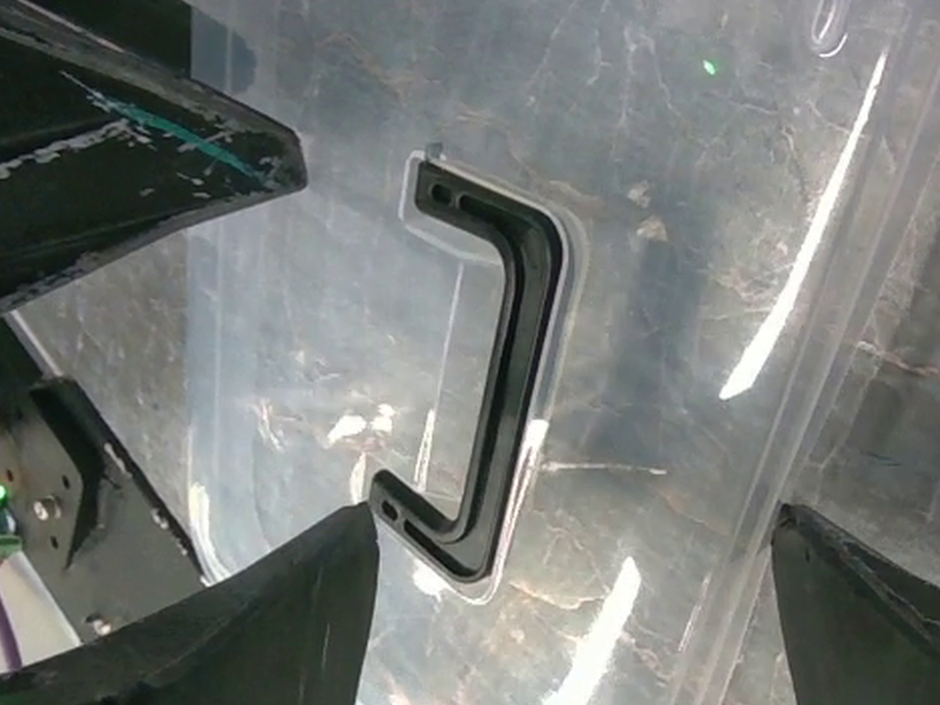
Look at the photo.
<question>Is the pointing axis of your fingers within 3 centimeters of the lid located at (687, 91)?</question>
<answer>No.</answer>
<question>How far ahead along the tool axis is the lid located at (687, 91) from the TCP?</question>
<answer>Roughly 6 centimeters.</answer>
